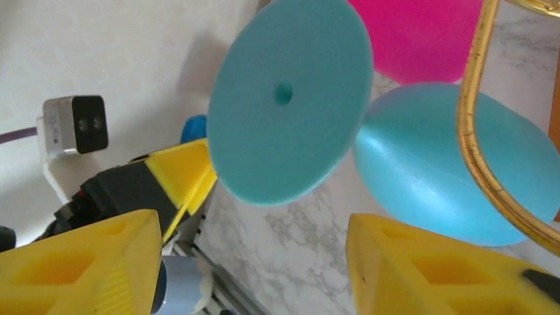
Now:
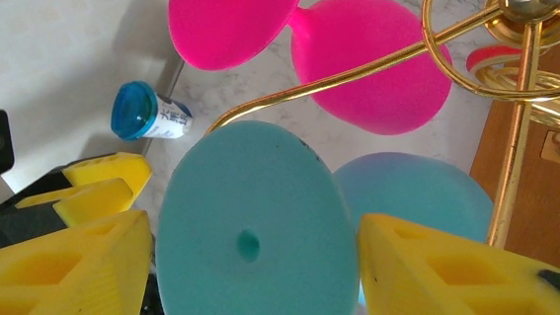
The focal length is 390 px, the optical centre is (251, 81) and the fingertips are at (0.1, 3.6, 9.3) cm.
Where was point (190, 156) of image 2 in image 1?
[238, 38]
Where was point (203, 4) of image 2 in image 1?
out of view
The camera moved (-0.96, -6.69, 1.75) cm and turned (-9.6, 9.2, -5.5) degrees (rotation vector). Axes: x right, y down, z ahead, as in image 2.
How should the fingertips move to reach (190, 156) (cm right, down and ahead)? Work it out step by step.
In image 1: (238, 38)
Lens distortion: small
Without the rotation = (238, 38) rotated by (9.6, -9.2, 5.5) degrees = (181, -36)
Parallax in y = -36 − 156 = -192 px
Pixels from centre = -36 − 81 = -117 px
Depth = (focal length × move down − pixels from centre × move ahead) / parallax = (390 × (-6.69) − (-117) × 1.75) / (-192) = (-2609.1 − (-204.75)) / (-192) = -2404.35 / (-192) = 12.5 cm
Right of the camera = (x − centre x) × depth / focal length = (190 − 251) × 12.5 / 390 = -2.0 cm
Down from the camera = (y − centre y) × depth / focal length = (156 − 81) × 12.5 / 390 = 2.4 cm
From the fingertips = (right, down, depth) − fingertips = (-2.0, 2.4, 12.5) − (0.1, 3.6, 9.3) = (-2.1, -1.2, 3.2) cm
Between the fingers? no
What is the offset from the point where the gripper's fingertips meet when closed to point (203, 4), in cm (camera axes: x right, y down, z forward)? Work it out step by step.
In image 1: out of view, so can't triangulate
Depth ≈ 16.0 cm
Right of the camera = (x − centre x) × depth / focal length = (203 − 251) × 16.0 / 390 = -2.0 cm
Down from the camera = (y − centre y) × depth / focal length = (4 − 81) × 16.0 / 390 = -3.2 cm
From the fingertips = (right, down, depth) − fingertips = (-2.0, -3.2, 16.0) − (0.1, 3.6, 9.3) = (-2.1, -6.8, 6.7) cm
Between the fingers? no
